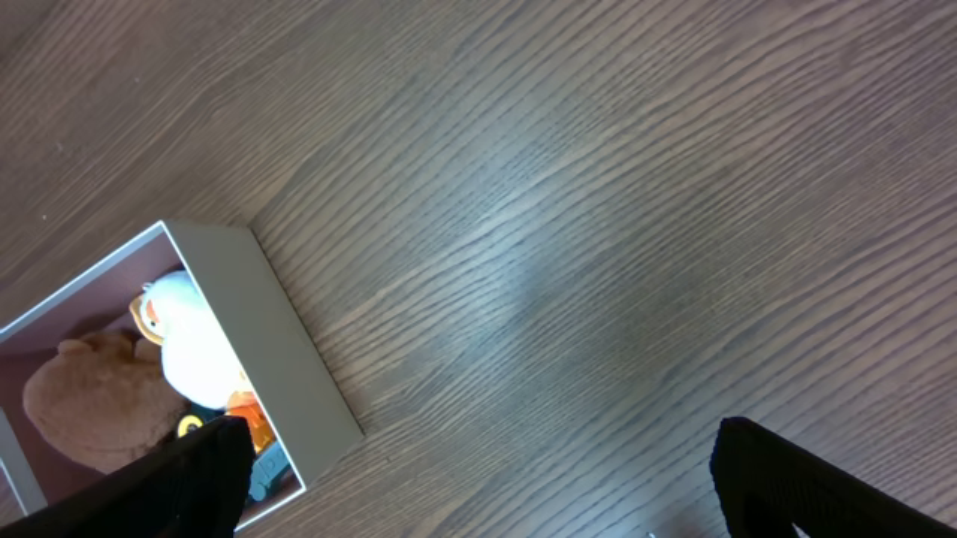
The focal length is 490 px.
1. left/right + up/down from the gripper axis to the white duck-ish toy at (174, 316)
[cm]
Left by 20.7 cm, down by 9.6 cm.
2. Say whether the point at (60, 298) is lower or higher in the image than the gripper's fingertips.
Higher.
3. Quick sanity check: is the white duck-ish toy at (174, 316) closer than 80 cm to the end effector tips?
Yes.
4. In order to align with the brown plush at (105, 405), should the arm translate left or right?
Left.
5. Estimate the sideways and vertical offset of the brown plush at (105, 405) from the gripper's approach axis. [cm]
Left by 25.1 cm, down by 15.0 cm.
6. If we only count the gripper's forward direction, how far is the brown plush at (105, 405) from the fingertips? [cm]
18.3 cm.
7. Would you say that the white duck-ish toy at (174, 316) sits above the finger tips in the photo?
Yes.
